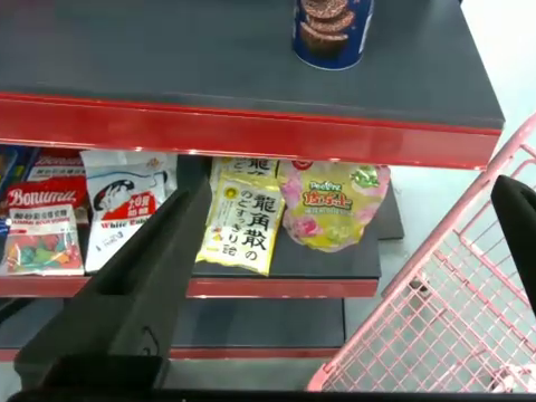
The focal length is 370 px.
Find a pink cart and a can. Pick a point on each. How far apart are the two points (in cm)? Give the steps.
Pink cart: pixel (448, 338), depth ≈ 112.3 cm
Can: pixel (331, 22), depth ≈ 27.9 cm
Gap in the image plane ≈ 67.3 cm
Depth gap = 112.3 - 27.9 = 84.4 cm
Total distance = √(gap in the image plane² + depth gap²) = √(67.3² + 84.4²) = 107.9 cm
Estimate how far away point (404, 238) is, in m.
1.341
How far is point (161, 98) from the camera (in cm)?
27.5
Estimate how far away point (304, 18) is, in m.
0.283
